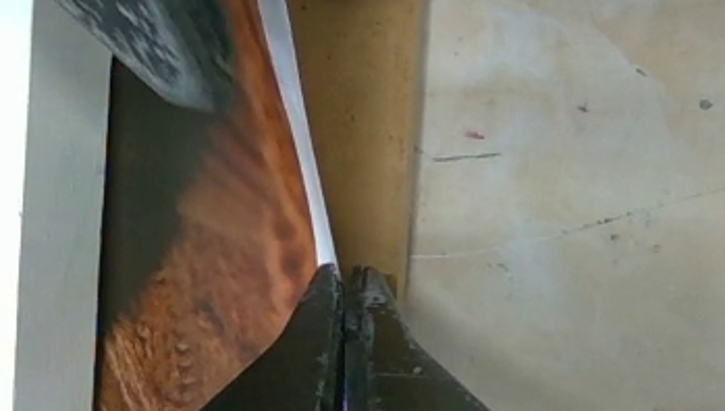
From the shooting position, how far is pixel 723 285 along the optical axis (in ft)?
0.427

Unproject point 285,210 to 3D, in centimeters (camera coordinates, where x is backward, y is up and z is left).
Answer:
(-16.4, -0.1, 1.4)

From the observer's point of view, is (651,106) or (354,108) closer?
(651,106)

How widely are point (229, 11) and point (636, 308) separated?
89 mm

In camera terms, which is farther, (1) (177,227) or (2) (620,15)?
(1) (177,227)

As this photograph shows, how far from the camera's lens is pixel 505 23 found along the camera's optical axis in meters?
0.145

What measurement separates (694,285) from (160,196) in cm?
10.1

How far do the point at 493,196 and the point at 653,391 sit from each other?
0.039m

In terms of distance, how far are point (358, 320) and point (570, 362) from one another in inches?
1.57

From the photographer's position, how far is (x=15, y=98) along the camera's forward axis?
167 mm

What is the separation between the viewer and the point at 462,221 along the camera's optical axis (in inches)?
5.92

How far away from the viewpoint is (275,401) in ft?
0.301

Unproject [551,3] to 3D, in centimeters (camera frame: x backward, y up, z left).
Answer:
(-14.1, 3.2, -3.0)

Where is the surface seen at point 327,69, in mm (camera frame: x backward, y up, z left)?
(-162, 25, 6)

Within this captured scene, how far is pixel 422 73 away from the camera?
15.3 centimetres

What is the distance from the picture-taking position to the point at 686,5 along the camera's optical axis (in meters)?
0.131

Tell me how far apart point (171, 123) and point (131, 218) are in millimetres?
23

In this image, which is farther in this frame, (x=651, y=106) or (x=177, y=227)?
(x=177, y=227)

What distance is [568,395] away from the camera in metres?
0.143

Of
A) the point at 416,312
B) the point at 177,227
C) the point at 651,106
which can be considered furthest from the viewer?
the point at 177,227

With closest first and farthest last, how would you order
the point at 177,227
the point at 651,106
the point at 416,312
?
the point at 651,106, the point at 416,312, the point at 177,227

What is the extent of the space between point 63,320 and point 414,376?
10.7cm

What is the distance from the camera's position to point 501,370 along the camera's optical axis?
148 mm
